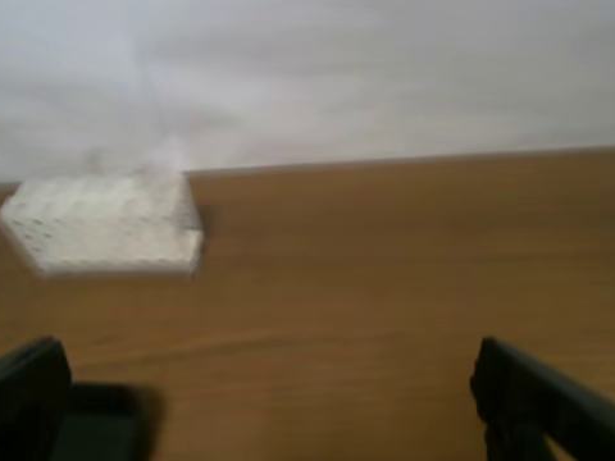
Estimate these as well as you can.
I need to know: is the spot at (443,187) nearer the camera than the spot at (132,370) is?
1. No 2. Yes
Answer: 1
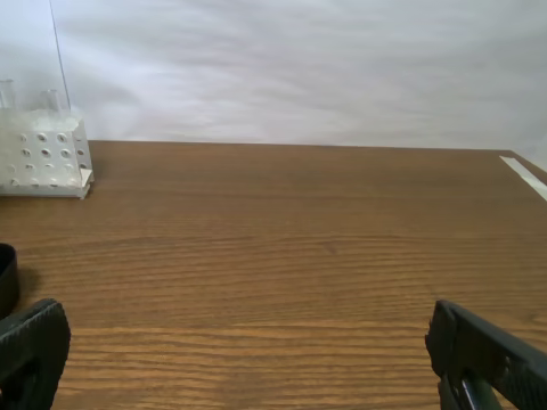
I need to know: is the spot at (400,242) nearer the camera than the spot at (181,90) is?
1. No 2. Yes
Answer: 2
